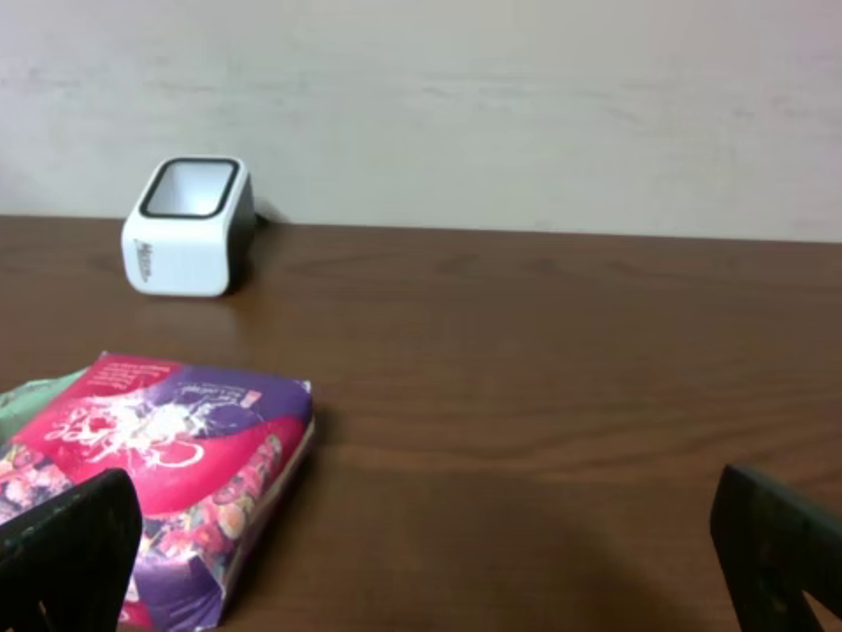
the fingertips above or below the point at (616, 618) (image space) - above
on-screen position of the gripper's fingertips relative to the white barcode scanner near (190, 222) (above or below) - below
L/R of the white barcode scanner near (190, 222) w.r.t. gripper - left
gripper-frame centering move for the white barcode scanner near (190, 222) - 7.2 in to the left and 2.0 in down
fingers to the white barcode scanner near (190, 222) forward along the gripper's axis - 14.5 in
